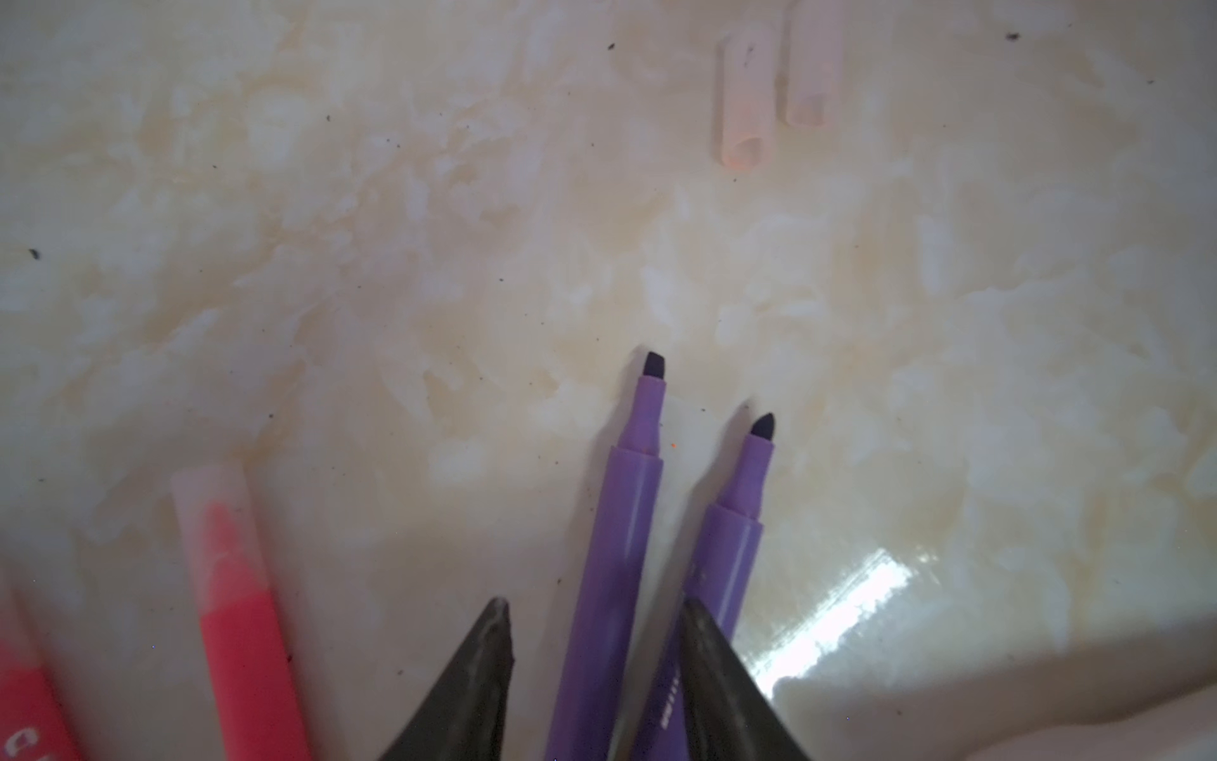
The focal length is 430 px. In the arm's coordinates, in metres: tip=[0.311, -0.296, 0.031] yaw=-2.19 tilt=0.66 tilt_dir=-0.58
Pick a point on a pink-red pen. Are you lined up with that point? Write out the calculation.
Pink-red pen: pixel (243, 633)
Where the gripper would land, going straight down: (590, 607)
Offset right in the image ≈ -0.091 m
Offset up in the image ≈ -0.007 m
Image right, in the arm's axes = (cos(yaw), sin(yaw)) = (cos(-2.19), sin(-2.19)) = (-0.580, -0.814)
Image up, in the arm's axes = (-sin(yaw), cos(yaw)) = (0.814, -0.580)
Move = offset right × image right + offset up × image up = -0.091 × (-0.580, -0.814) + (-0.007) × (0.814, -0.580) = (0.047, 0.078) m
New position = tip + move = (0.311, -0.296) + (0.047, 0.078) = (0.358, -0.218) m
Length of the move = √(0.047² + 0.078²) = 0.091 m
Lined up (within 0.02 m)? 0.091 ≥ 0.02, so no
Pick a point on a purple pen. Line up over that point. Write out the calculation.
Purple pen: pixel (622, 520)
Where the gripper would land, going straight down: (590, 607)
Offset right in the image ≈ 0.008 m
Offset up in the image ≈ 0.019 m
Image right, in the arm's axes = (cos(yaw), sin(yaw)) = (cos(-2.19), sin(-2.19)) = (-0.580, -0.814)
Image up, in the arm's axes = (-sin(yaw), cos(yaw)) = (0.814, -0.580)
Move = offset right × image right + offset up × image up = 0.008 × (-0.580, -0.814) + 0.019 × (0.814, -0.580) = (0.011, -0.018) m
New position = tip + move = (0.311, -0.296) + (0.011, -0.018) = (0.322, -0.314) m
Length of the move = √(0.011² + (-0.018)²) = 0.021 m
Lined up before moving (within 0.02 m)? 0.021 ≥ 0.02, so no
